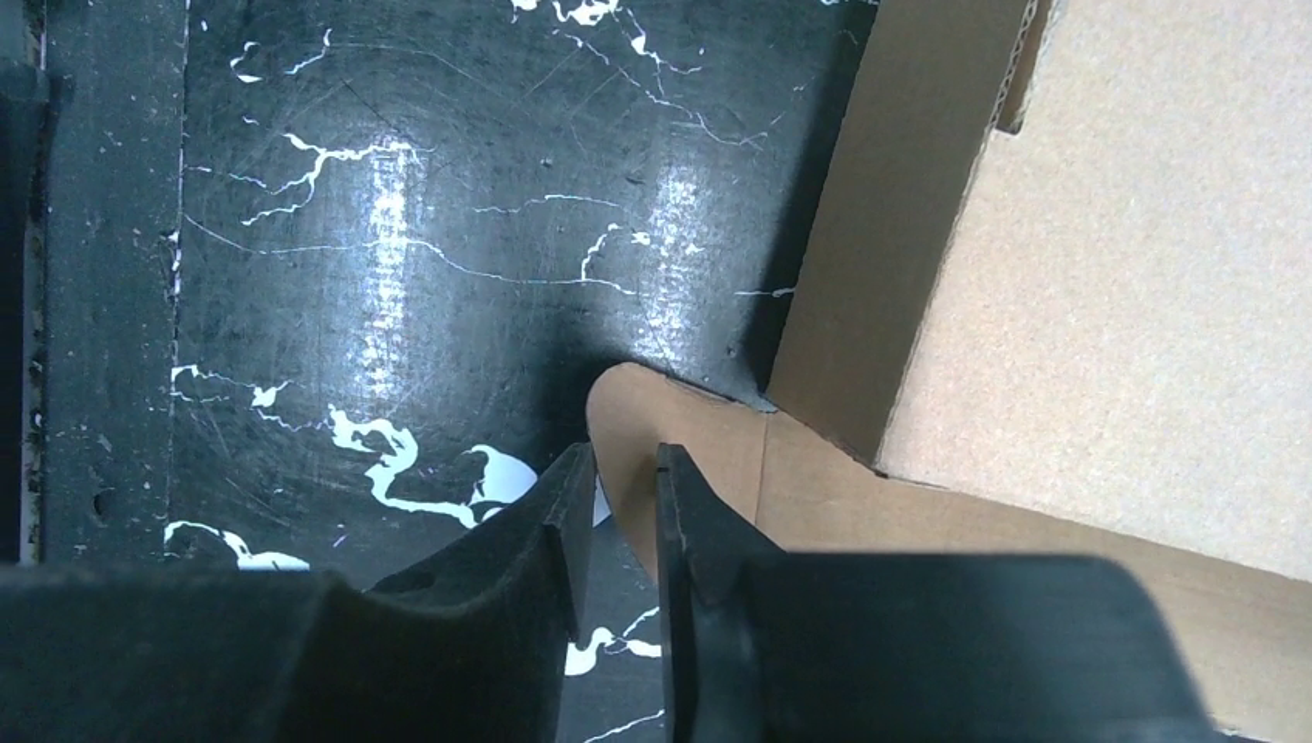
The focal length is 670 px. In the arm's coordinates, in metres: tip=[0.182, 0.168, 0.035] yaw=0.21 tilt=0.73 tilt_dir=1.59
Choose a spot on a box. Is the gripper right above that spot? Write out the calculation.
Box: pixel (1045, 352)
Spot straight below the gripper: (615, 443)
Gap right in the image ≈ 0.069 m
Gap up in the image ≈ 0.026 m
Image right, in the arm's axes = (cos(yaw), sin(yaw)) = (cos(0.21), sin(0.21)) = (0.978, 0.208)
Image up, in the arm's axes = (-sin(yaw), cos(yaw)) = (-0.208, 0.978)
Move = gap right · image right + gap up · image up = 0.069 · (0.978, 0.208) + 0.026 · (-0.208, 0.978) = (0.062, 0.040) m
Goal = tip + move = (0.182, 0.168) + (0.062, 0.040) = (0.244, 0.208) m
Length of the move = √(0.062² + 0.040²) = 0.074 m
Lined up (within 0.02 m)? 0.074 ≥ 0.02, so no
